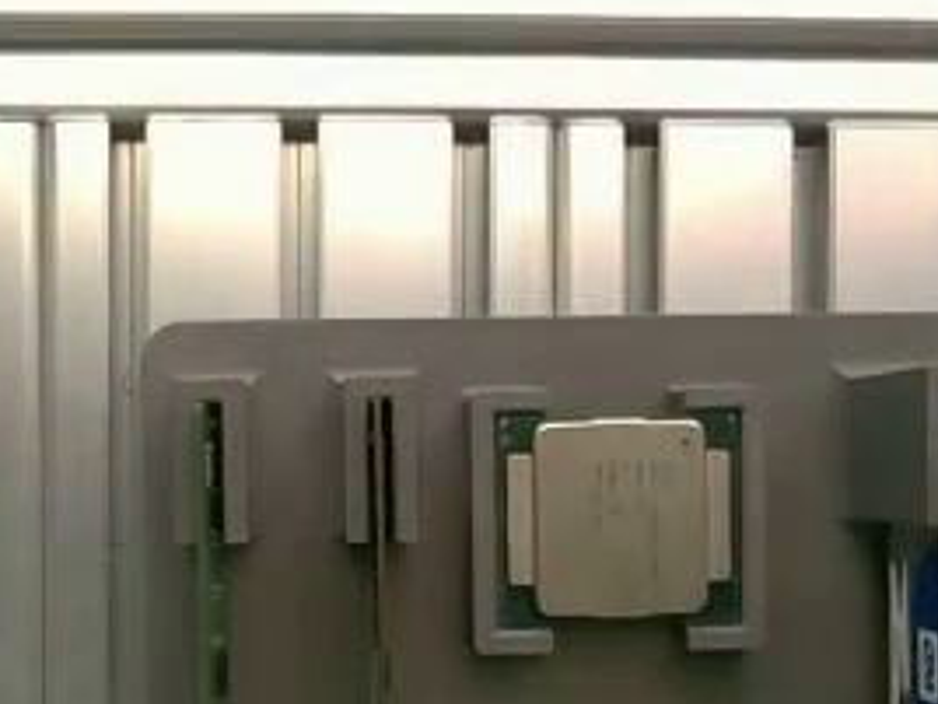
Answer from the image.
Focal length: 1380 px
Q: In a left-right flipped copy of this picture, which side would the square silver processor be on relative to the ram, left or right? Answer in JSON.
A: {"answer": "left"}
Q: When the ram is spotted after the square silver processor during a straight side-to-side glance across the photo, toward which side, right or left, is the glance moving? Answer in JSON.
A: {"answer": "left"}
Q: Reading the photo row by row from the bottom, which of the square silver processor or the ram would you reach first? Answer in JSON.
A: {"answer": "the ram"}
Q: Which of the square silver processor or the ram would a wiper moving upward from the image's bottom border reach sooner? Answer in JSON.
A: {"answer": "the ram"}
